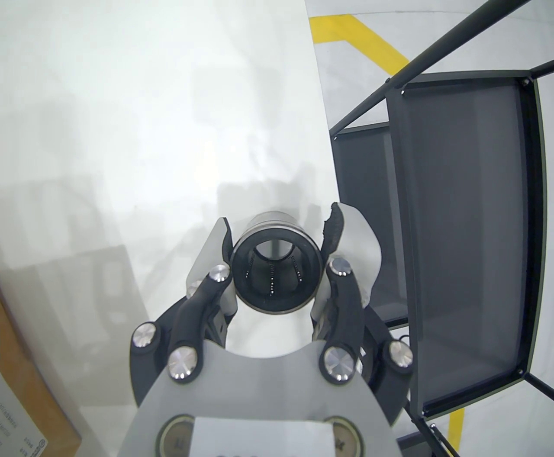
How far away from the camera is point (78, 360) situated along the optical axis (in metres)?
0.180

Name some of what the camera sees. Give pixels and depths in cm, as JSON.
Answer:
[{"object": "metal sleeve", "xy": [278, 278], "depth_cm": 13.0}]

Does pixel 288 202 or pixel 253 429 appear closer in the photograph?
pixel 253 429

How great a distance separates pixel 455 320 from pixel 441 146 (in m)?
0.400

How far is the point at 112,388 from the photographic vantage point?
0.618ft

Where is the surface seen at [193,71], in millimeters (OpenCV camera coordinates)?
(-58, -114, 151)

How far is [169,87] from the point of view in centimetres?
15.1

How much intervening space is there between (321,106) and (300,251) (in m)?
0.122

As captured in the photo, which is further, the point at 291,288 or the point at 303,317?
the point at 303,317

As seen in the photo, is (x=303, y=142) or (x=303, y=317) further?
(x=303, y=317)

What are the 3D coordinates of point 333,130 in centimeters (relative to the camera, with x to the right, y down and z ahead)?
(21.6, -30.7, 68.8)

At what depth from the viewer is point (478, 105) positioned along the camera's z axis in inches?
15.64

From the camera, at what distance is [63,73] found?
5.55 inches

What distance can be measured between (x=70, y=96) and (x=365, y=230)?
0.745 feet

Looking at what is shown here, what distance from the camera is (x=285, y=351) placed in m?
0.199

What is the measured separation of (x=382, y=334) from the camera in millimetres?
74

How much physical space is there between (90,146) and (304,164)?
16.9 cm

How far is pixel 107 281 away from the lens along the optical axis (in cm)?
17.1
